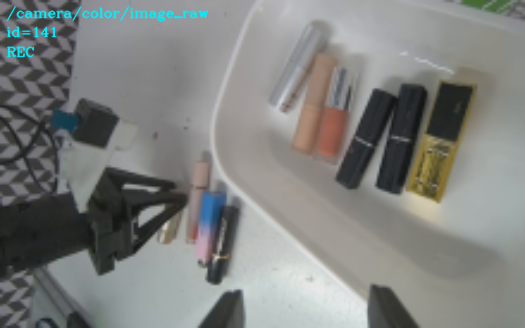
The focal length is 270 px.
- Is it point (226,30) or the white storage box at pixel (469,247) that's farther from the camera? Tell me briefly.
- Point (226,30) is the farther one.
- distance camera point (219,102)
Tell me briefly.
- Around 23.8 cm.
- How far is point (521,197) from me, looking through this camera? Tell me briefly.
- I'd estimate 16.1 cm.
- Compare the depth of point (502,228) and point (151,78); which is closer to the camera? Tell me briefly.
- Point (502,228), it seems.
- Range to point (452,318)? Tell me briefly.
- Maybe 16.0 cm.
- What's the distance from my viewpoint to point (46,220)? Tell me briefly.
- Depth: 27.9 cm.
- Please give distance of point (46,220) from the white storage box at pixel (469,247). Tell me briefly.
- 35.7 cm
